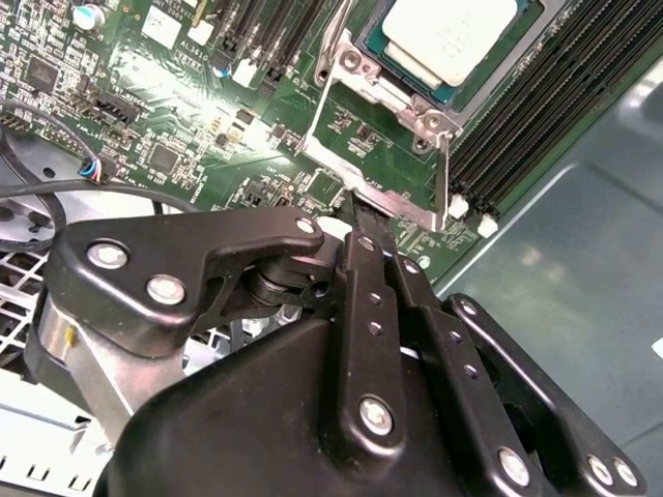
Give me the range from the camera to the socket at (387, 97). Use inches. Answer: The depth is 7.1 inches.
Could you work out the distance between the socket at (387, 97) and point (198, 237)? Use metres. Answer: Close to 0.124 metres.
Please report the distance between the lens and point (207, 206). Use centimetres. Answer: It's about 21.2 centimetres away.
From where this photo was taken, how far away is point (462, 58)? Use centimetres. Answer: The depth is 16.9 centimetres.
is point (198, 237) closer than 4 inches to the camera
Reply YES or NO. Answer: YES
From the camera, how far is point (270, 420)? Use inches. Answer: Maybe 2.4 inches.
